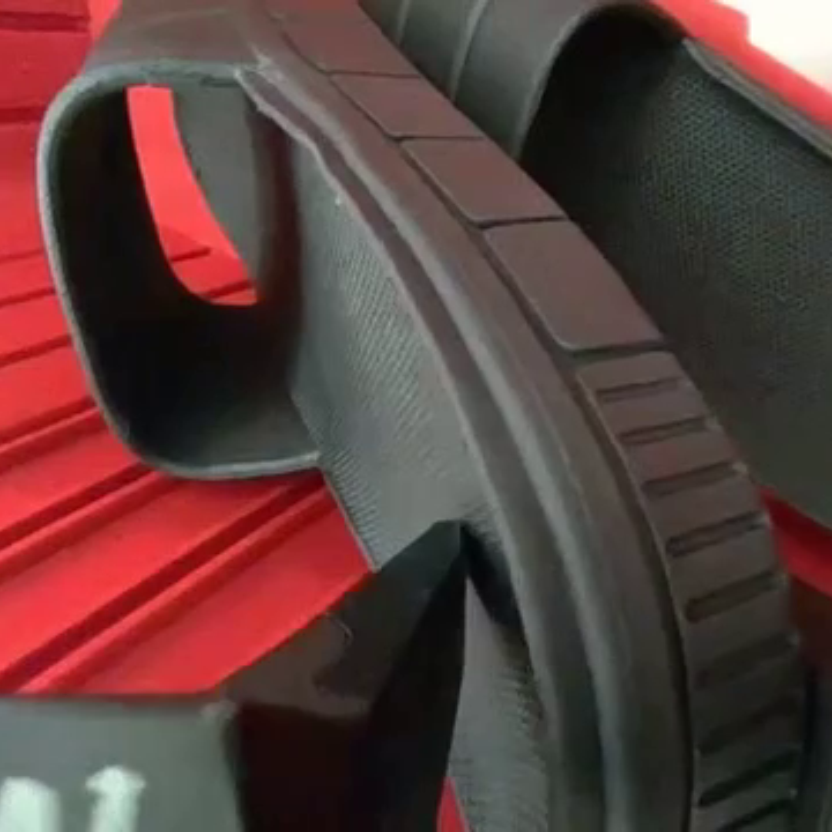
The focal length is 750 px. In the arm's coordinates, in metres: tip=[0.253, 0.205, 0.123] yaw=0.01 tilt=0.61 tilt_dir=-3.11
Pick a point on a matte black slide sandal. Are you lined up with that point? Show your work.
Matte black slide sandal: pixel (516, 440)
Going straight down, the gripper lands at: (566, 554)
Error right in the picture ≈ 0.007 m (as if seen from straight overhead; perspective puts the point's pixel left of the landing spot)
Error up in the picture ≈ 0.028 m
Picture right, in the arm's axes = (cos(yaw), sin(yaw)) = (cos(0.01), sin(0.01)) = (1.000, 0.010)
Picture up, in the arm's axes = (-sin(yaw), cos(yaw)) = (-0.010, 1.000)
Move = error right × picture right + error up × picture up = 0.007 × (1.000, 0.010) + 0.028 × (-0.010, 1.000) = (0.007, 0.028) m
Goal = tip + move = (0.253, 0.205) + (0.007, 0.028) = (0.260, 0.233) m
Length of the move = √(0.007² + 0.028²) = 0.029 m
Lined up (within 0.02 m)? 0.029 ≥ 0.02, so no
